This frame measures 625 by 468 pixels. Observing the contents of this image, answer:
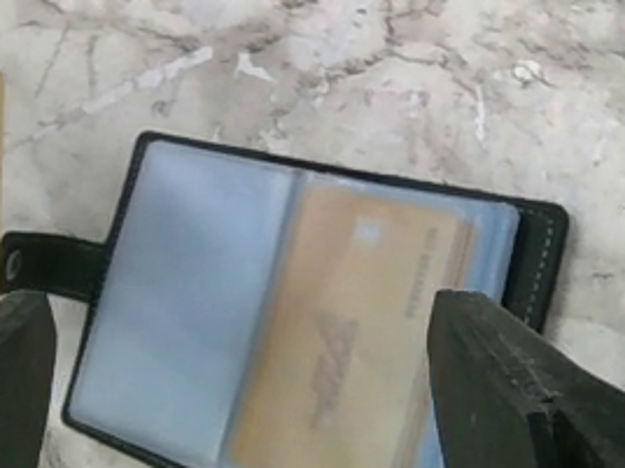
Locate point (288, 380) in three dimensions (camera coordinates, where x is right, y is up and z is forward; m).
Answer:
(-0.007, -0.042, 0.291)

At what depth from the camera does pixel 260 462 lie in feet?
0.957

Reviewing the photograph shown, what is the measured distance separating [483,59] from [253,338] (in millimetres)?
105

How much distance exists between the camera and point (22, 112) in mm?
396

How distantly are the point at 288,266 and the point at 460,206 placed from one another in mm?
57

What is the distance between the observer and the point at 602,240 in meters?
0.257

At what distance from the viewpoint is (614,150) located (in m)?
0.260

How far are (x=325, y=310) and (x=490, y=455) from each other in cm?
17.2

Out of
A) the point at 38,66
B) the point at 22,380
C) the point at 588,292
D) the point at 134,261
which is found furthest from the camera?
the point at 38,66

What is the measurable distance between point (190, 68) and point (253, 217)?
2.72 inches

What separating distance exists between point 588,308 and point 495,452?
0.150 metres

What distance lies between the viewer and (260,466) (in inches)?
11.47

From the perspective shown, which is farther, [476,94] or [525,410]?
[476,94]

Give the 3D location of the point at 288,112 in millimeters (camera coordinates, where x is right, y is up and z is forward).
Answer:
(-8, 39, 321)

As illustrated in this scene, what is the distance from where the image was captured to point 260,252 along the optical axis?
0.307 meters

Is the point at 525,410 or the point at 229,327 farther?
the point at 229,327

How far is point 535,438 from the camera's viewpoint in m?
0.096

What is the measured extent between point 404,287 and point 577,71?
7.4 cm

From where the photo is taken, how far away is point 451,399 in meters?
0.146

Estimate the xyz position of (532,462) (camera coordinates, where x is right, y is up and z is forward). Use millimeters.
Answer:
(21, -22, 97)

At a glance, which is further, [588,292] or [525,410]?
[588,292]

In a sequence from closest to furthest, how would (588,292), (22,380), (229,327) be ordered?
(22,380)
(588,292)
(229,327)

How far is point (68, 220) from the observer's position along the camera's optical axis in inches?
14.52
